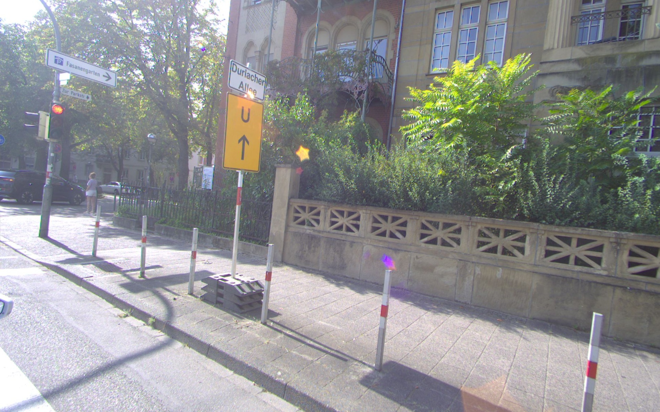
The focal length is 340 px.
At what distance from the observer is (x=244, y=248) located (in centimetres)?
790

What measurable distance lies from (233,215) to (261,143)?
495 centimetres

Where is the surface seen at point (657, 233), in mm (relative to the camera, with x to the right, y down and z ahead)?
(4334, 236, 4514)

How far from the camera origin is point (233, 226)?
996cm

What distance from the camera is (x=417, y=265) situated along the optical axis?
19.2 ft

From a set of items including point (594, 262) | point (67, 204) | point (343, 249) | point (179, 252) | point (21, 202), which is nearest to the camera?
point (594, 262)

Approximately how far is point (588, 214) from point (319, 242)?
4497 millimetres

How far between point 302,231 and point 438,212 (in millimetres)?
2808

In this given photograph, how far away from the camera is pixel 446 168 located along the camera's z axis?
235 inches

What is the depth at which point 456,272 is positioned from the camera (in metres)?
5.53

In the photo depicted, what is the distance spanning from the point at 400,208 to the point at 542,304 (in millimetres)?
2567

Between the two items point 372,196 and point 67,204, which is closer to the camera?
point 372,196

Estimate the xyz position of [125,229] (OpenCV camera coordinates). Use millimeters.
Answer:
(-6233, 410, 10257)

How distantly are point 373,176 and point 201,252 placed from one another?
14.0ft

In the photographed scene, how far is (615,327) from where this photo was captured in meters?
4.52

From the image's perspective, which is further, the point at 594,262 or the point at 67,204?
the point at 67,204

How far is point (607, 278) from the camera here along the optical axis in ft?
15.1

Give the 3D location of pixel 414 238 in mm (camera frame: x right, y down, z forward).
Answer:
(1454, 388, 5936)

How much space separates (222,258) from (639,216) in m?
7.21

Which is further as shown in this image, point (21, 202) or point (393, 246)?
point (21, 202)

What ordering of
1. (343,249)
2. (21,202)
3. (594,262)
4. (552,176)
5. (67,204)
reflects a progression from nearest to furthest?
(594,262) < (552,176) < (343,249) < (21,202) < (67,204)

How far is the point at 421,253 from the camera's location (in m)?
5.85

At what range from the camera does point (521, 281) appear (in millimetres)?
5089
